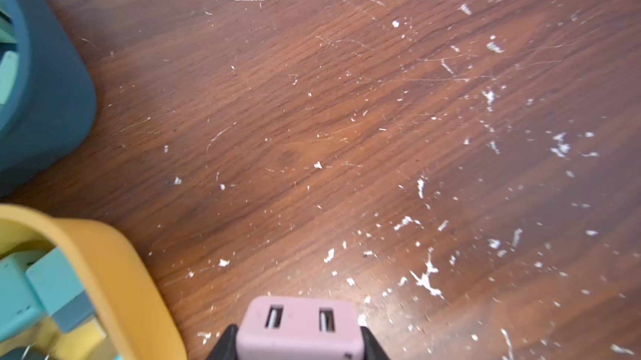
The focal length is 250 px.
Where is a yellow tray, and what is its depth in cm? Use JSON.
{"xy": [105, 273], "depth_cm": 11.9}
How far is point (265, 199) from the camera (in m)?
0.185
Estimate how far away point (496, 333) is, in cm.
19.0
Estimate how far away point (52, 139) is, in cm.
15.0
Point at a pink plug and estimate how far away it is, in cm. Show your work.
Position in the image: (300, 338)
Opposite edges: (235, 344), (363, 344)
Apparent size = 363 − 235 = 128 px
Physical size ≈ 3.7 cm
Distance from the camera = focal length × physical size ÷ apparent size = 250 × 3.7 ÷ 128 = 7.2 cm
